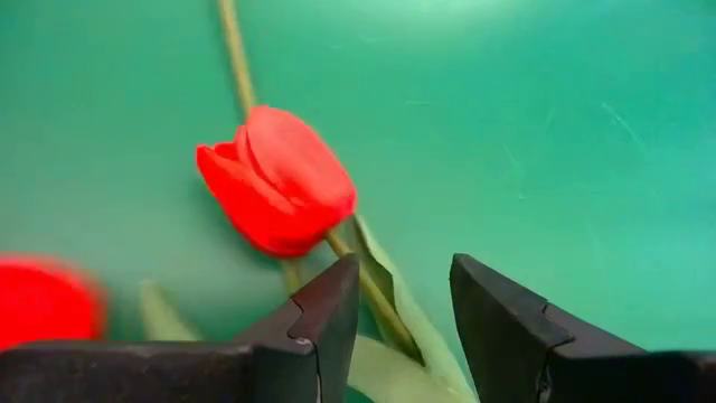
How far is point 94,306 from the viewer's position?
10.1 cm

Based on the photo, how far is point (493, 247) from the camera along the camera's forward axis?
0.15 meters

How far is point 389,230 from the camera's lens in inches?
5.45

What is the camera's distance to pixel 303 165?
11.7 centimetres

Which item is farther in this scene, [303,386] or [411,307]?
[411,307]

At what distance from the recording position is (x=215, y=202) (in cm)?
12.1

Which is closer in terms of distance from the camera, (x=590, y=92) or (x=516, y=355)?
(x=516, y=355)

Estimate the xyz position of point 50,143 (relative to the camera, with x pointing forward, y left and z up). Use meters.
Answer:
(0.110, 0.096, 0.019)

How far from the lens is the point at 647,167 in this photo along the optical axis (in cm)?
20.1

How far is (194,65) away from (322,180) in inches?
2.69

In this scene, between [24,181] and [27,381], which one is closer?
[27,381]

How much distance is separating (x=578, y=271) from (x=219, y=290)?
5.92 inches

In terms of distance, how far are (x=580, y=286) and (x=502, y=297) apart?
0.11 meters

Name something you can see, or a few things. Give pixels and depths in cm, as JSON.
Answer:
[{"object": "red tulip", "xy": [280, 178], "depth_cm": 11.3}]

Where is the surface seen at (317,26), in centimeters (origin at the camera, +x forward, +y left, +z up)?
(15.8, 1.9, 7.8)

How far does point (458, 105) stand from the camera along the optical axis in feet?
0.56

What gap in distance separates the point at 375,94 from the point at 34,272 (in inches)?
5.11

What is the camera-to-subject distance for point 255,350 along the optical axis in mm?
38
